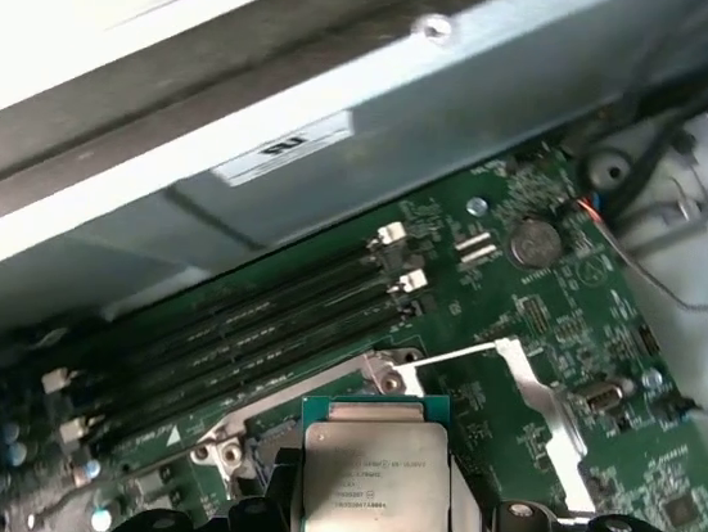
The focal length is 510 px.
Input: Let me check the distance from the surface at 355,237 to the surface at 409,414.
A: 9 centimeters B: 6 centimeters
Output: A
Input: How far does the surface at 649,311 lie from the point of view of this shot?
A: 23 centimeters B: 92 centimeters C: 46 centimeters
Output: A
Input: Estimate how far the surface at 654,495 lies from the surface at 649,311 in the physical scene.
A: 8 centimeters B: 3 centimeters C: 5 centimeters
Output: A
